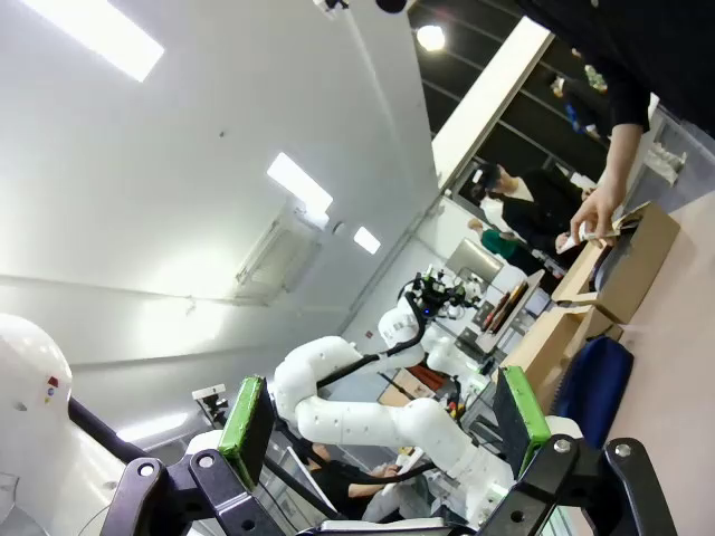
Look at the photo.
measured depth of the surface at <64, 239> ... 1.528 m
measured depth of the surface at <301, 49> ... 2.075 m
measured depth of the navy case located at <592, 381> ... 0.540 m
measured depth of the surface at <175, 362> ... 2.872 m
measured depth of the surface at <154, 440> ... 3.036 m
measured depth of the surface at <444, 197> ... 5.933 m
